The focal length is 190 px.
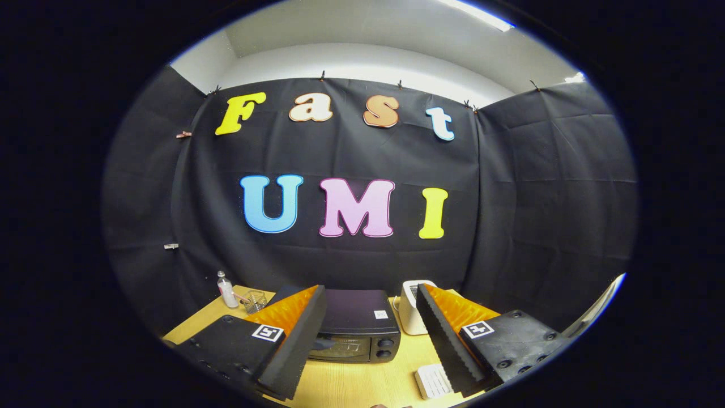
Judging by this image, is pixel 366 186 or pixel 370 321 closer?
pixel 370 321

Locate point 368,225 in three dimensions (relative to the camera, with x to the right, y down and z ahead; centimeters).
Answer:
(0.0, 8.0, 90.4)

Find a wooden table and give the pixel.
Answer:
[362,379]

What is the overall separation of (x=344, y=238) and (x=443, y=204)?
59.0 centimetres

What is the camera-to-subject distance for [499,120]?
887 mm

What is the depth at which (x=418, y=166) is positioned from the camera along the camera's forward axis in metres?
0.972

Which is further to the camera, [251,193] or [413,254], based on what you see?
[413,254]

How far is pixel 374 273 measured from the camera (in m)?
0.904

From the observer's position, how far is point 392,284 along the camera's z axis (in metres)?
0.924

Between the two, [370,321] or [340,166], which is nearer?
[370,321]

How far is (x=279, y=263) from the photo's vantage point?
802 millimetres

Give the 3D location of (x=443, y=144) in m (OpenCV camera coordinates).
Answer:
(0.470, -0.481, 1.020)

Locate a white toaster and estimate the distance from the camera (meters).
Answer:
[408, 314], 0.484 meters

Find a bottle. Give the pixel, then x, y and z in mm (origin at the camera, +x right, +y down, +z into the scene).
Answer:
(226, 289), at (-530, 335, 476)

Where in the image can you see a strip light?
[478, 13]

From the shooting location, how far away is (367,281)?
0.894 metres

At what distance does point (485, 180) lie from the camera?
1026 mm

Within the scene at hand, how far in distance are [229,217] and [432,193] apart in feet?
3.571

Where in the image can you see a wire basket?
(256, 301)

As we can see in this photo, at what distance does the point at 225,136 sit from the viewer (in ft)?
2.378

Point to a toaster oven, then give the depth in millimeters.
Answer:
(357, 331), 305 millimeters

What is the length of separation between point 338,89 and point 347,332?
50.25 inches

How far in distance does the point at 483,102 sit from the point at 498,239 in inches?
50.95
